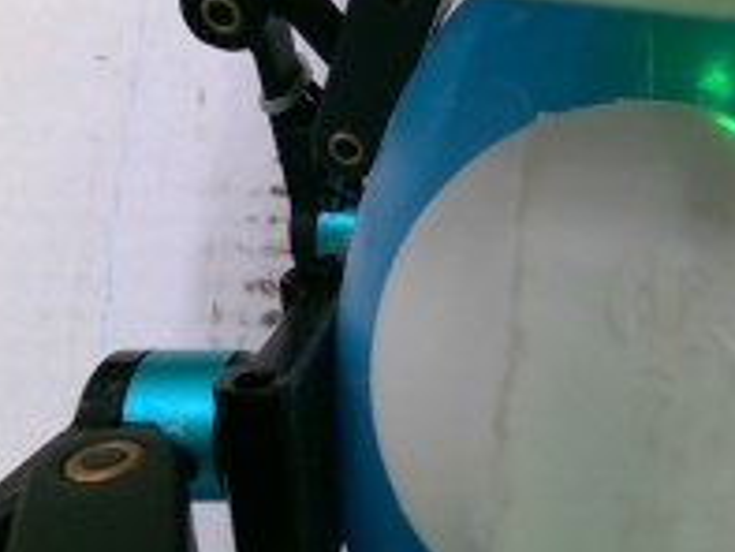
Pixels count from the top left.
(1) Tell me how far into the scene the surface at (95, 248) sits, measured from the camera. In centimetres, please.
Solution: 30.2 cm, roughly.
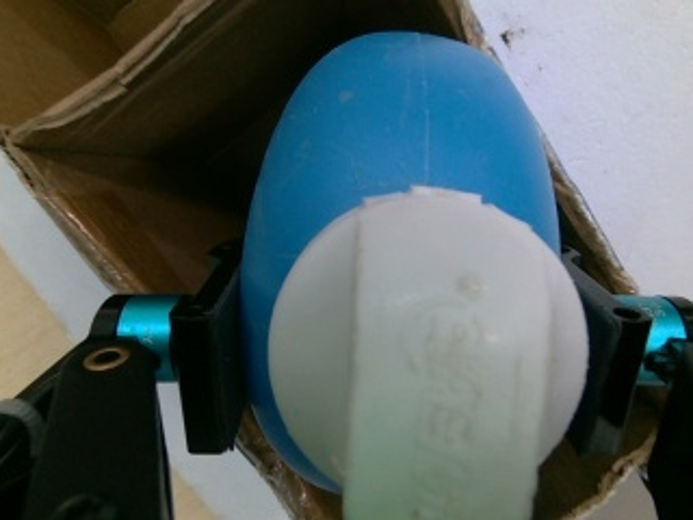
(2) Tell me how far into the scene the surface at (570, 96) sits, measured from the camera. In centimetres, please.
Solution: 25.9 cm, roughly.
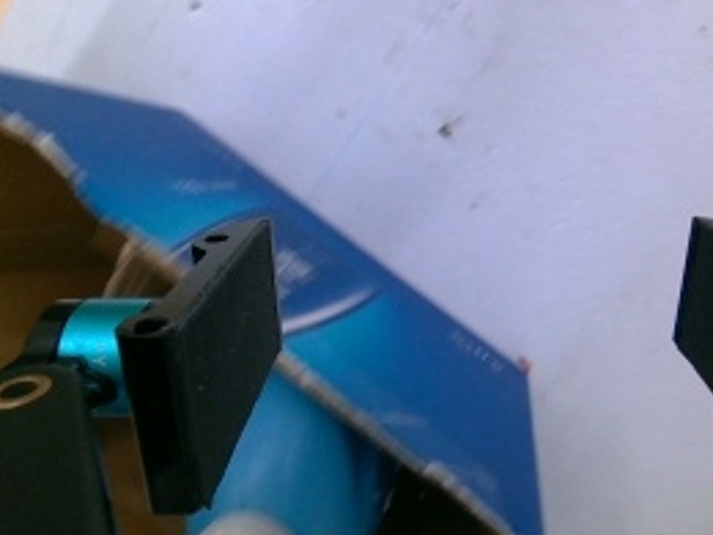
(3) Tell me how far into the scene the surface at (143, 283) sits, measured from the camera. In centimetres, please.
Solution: 32.5 cm, roughly.
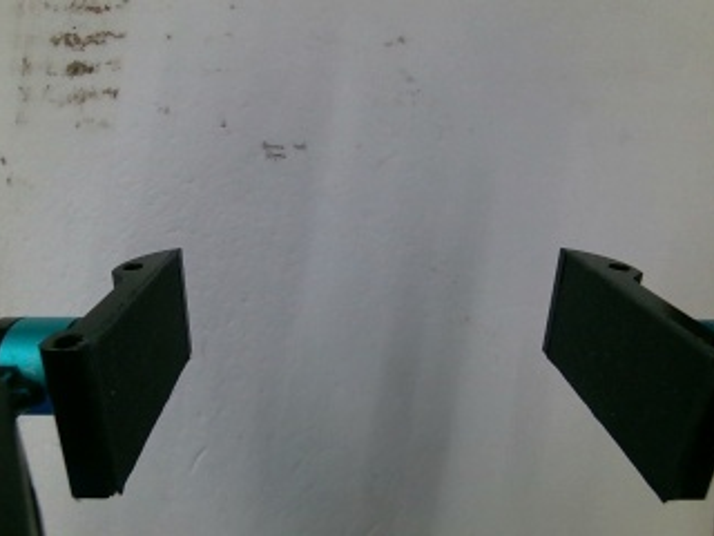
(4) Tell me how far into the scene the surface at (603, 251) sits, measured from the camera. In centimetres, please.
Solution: 17.4 cm, roughly.
